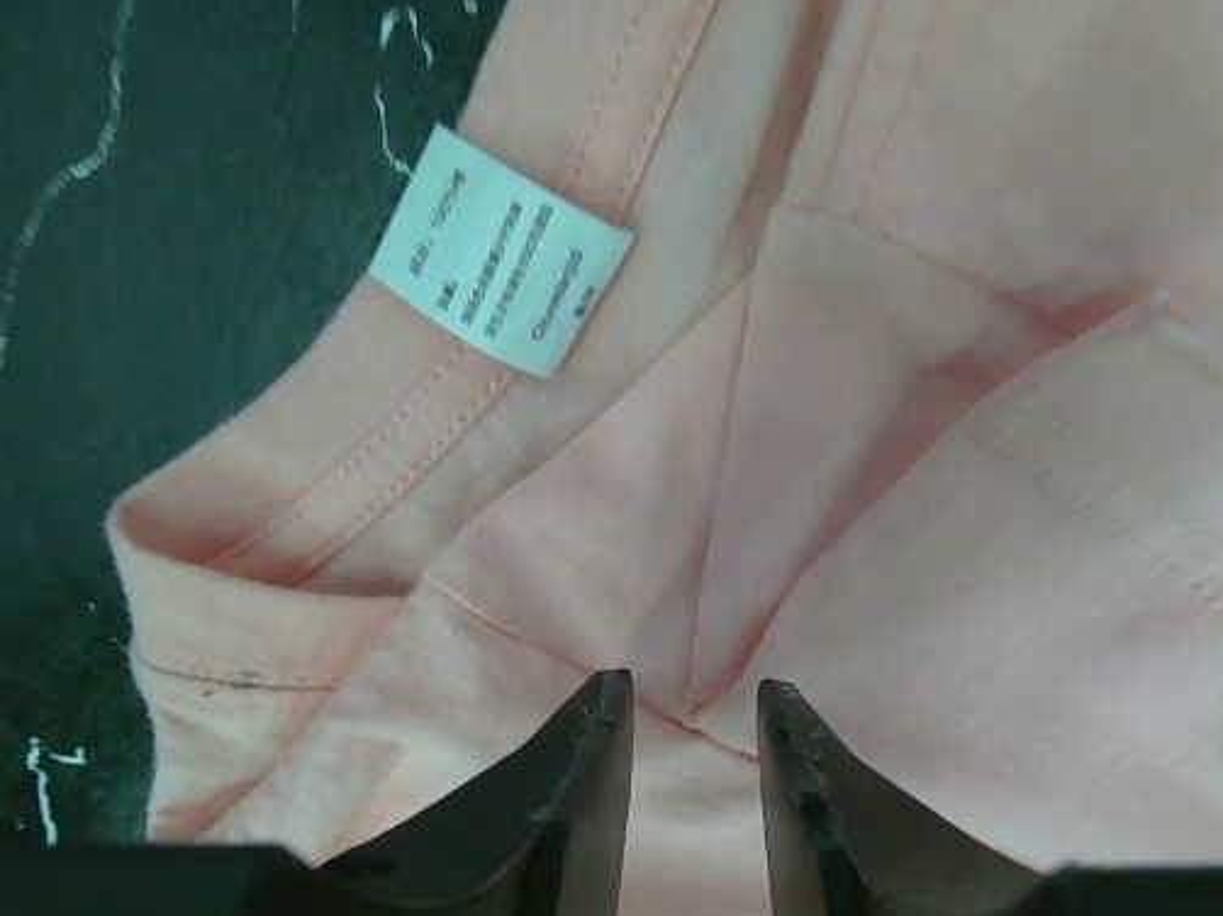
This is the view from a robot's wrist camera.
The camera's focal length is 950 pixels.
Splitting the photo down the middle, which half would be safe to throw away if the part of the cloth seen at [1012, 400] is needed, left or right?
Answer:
Left
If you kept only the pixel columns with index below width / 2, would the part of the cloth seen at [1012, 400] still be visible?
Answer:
No
